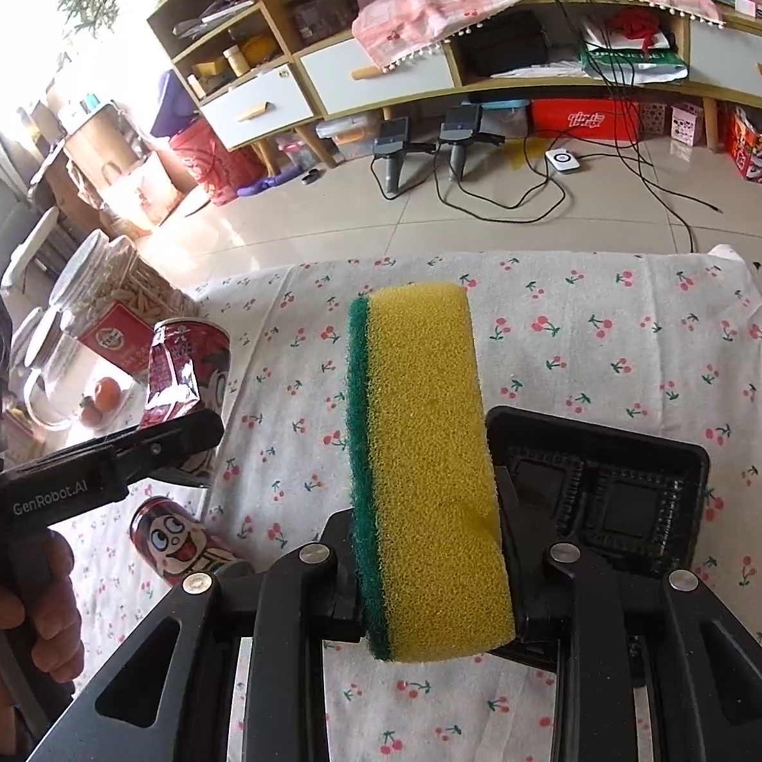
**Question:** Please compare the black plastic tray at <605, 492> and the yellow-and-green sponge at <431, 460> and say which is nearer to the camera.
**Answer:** yellow-and-green sponge

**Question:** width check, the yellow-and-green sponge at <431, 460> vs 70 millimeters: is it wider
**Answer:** No.

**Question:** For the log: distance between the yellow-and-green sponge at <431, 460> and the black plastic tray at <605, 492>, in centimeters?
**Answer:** 14.1

